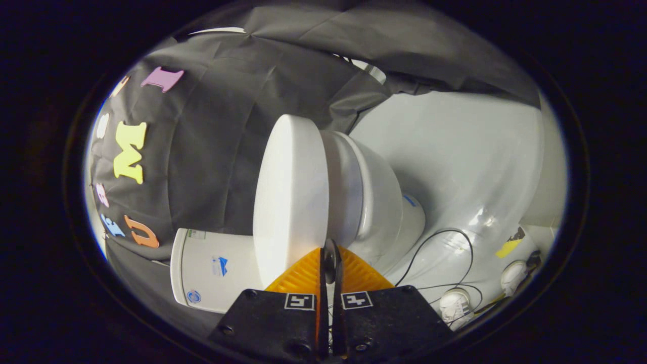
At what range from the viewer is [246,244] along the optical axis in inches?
19.52

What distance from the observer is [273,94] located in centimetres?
75.7

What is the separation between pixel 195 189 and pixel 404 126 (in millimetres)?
1242

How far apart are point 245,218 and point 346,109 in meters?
1.11

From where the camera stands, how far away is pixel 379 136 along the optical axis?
78.7 centimetres

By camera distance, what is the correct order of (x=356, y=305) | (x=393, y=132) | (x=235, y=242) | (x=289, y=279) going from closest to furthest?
(x=356, y=305)
(x=289, y=279)
(x=235, y=242)
(x=393, y=132)

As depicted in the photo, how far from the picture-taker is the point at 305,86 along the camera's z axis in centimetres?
77.0

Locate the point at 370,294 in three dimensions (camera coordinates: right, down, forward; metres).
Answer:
(0.023, 0.070, 0.067)

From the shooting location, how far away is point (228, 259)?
0.40m

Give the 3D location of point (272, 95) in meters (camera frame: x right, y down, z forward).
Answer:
(-0.321, -0.584, 0.760)

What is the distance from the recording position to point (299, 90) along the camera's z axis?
0.79m

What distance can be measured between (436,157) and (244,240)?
2.578 feet

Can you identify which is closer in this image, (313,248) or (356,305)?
(356,305)

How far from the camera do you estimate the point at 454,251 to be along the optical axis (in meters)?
0.33

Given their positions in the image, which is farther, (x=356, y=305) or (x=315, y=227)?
(x=315, y=227)

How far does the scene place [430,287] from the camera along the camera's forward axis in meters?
0.32

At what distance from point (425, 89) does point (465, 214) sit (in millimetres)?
669
